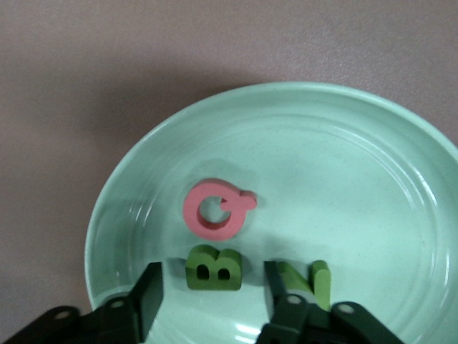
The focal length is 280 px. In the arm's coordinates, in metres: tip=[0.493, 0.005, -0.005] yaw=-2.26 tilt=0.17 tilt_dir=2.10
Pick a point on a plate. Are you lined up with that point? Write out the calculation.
Plate: at (372, 179)
Where the gripper would land: (212, 274)
Error right in the image ~ 0.083 m
Error up in the image ~ 0.061 m
Image right, in the arm's axes = (cos(yaw), sin(yaw)) = (cos(-2.26), sin(-2.26)) = (-0.636, -0.772)
Image up, in the arm's axes = (-sin(yaw), cos(yaw)) = (0.772, -0.636)
Move = error right * image right + error up * image up = 0.083 * (-0.636, -0.772) + 0.061 * (0.772, -0.636) = (-0.006, -0.103) m
Target = tip + move = (0.493, 0.005) + (-0.006, -0.103) = (0.487, -0.098) m
Distance to move = sqrt((-0.006)**2 + (-0.103)**2) = 0.103 m
Lined up (within 0.02 m)? 0.103 >= 0.02, so no
